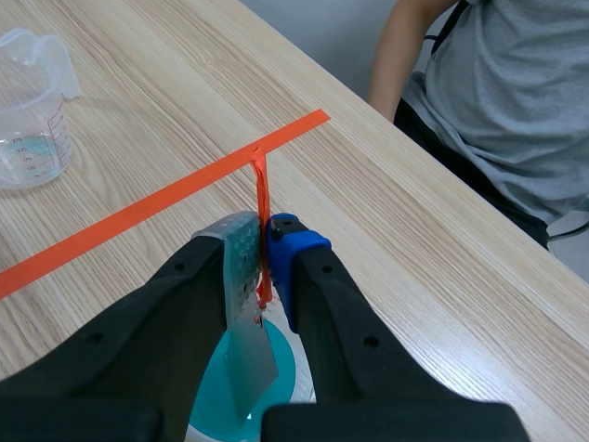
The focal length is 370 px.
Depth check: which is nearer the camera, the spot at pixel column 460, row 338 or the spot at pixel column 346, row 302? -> spot at pixel column 346, row 302
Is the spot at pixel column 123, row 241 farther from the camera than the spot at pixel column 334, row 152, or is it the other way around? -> spot at pixel column 334, row 152
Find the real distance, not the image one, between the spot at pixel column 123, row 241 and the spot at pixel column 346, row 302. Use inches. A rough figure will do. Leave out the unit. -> 11
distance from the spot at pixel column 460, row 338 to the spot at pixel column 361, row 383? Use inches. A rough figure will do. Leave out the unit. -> 12
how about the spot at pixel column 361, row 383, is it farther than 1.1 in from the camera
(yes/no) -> yes
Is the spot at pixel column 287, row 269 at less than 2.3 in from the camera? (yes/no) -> no
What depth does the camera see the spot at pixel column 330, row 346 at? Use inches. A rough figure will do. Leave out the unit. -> 3
